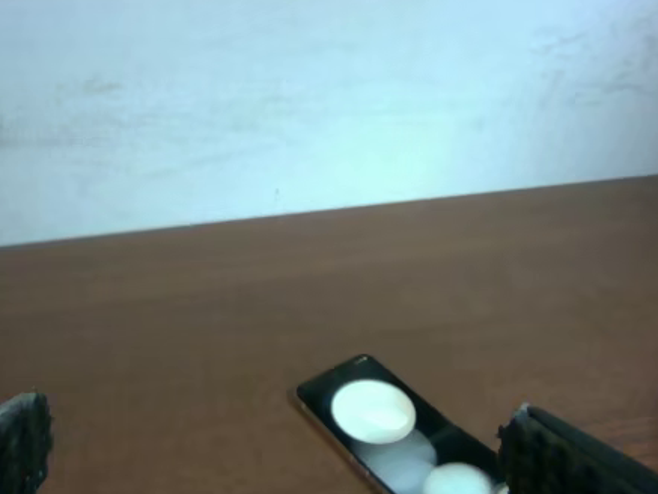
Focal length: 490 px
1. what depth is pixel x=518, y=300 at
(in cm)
46.9
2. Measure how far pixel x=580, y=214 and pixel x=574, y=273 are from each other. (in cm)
15.6
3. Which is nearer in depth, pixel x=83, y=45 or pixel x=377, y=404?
pixel x=377, y=404
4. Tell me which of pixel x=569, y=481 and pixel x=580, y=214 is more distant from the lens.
pixel x=580, y=214
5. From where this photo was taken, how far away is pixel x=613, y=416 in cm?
34.6
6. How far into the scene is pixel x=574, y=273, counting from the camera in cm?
51.2
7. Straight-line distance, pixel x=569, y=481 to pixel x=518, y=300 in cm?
41.0
